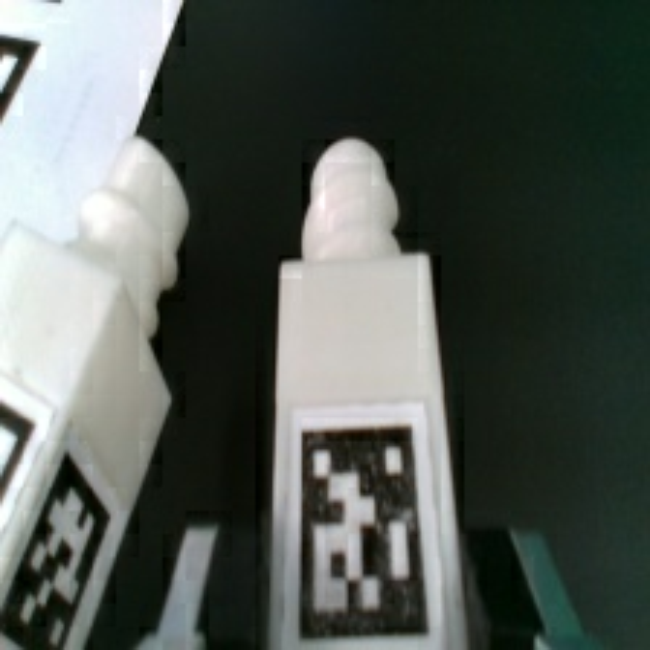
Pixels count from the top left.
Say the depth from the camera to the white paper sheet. 162 mm
